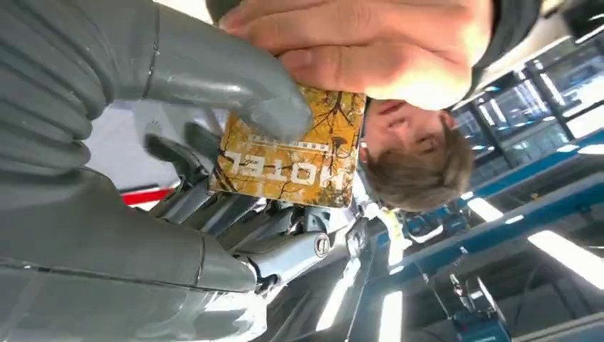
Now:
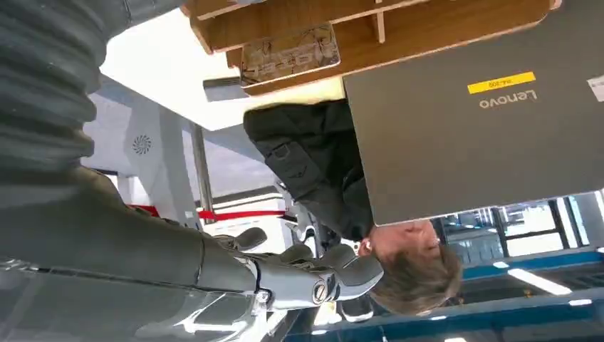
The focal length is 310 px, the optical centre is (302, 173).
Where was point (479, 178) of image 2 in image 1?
out of view
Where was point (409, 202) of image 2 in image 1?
out of view
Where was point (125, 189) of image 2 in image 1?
hidden
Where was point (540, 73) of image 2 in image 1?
out of view
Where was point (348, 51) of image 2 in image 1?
out of view
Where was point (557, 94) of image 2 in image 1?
out of view
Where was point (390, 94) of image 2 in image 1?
out of view
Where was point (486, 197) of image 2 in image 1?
out of view
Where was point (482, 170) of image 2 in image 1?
out of view
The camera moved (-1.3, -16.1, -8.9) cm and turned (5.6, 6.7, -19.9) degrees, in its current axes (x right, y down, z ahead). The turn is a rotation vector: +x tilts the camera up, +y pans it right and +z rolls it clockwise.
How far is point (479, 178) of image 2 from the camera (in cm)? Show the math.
In image 1: out of view, so can't triangulate
Estimated depth ≈ 34.4 cm
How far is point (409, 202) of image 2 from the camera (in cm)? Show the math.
In image 1: out of view, so can't triangulate
Estimated depth ≈ 34.9 cm
